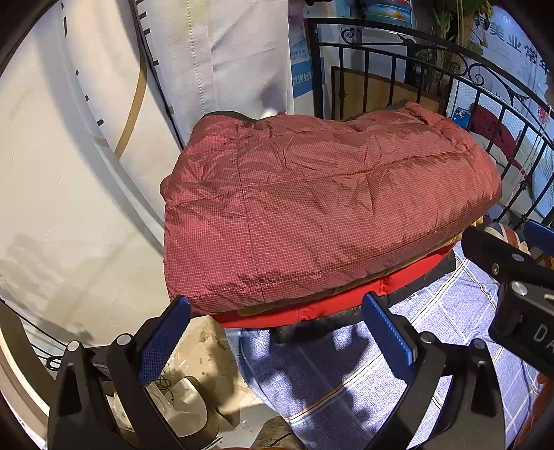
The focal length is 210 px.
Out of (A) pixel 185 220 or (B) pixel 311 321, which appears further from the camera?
(B) pixel 311 321

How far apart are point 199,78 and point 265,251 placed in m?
0.27

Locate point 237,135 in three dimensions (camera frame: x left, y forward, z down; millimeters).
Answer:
(51, 256, -128)

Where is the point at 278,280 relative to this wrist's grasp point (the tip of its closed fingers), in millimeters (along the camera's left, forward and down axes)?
(-2, 33, 3)

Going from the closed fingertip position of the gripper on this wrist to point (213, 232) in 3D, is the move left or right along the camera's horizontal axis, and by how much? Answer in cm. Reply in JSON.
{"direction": "left", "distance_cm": 5.2}

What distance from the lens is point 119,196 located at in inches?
18.46

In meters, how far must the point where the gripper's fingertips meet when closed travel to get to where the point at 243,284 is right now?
0.04

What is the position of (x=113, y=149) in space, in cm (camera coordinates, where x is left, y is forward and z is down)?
(25.0, 23.5, -12.9)

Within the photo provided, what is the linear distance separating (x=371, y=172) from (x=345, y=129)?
9.7cm

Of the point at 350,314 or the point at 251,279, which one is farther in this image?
the point at 350,314

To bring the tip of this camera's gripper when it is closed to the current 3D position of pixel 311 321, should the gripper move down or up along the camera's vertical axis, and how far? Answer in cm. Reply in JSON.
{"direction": "down", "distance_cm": 12.0}

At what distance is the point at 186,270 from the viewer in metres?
0.17

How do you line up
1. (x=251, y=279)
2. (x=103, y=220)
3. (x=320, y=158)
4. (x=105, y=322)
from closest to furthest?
1. (x=251, y=279)
2. (x=320, y=158)
3. (x=103, y=220)
4. (x=105, y=322)

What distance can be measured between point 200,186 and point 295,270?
12.7cm

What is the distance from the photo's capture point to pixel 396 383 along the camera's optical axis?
31.2 centimetres

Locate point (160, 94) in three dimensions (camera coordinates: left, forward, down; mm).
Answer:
(178, 239, -213)

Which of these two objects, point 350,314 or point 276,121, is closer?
point 276,121

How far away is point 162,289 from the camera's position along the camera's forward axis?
77.1cm

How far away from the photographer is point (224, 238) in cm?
16.8

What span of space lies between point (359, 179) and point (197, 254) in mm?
170

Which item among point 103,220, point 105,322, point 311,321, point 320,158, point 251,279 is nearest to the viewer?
point 251,279

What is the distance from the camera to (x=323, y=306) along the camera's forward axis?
304 mm

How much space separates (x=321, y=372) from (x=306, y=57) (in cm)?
111.4

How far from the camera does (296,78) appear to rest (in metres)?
0.74

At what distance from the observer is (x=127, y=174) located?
30.5cm

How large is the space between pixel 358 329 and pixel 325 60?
3.656 feet

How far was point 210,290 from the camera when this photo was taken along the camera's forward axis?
16.1cm
